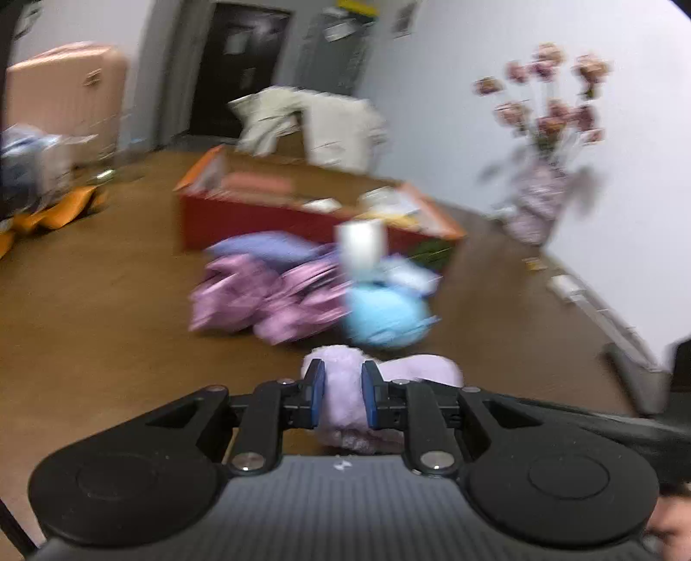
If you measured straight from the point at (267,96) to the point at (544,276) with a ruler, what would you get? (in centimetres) Around 110.3 centimetres, point to point.
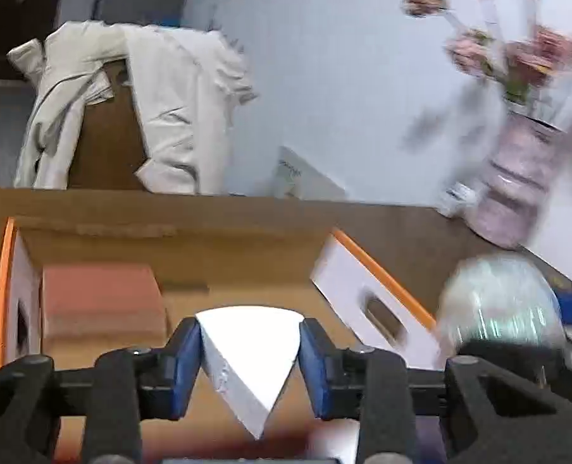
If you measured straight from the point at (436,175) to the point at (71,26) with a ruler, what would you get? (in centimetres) Around 93.2 centimetres, point to point.
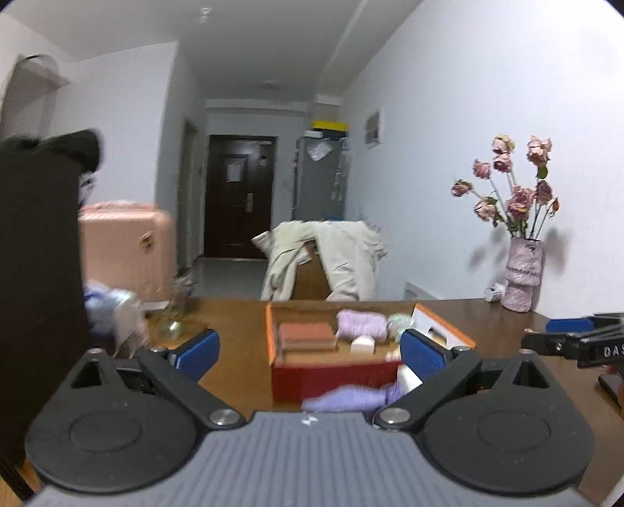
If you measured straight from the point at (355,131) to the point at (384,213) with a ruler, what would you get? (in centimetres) Around 125.9 centimetres, point to point.
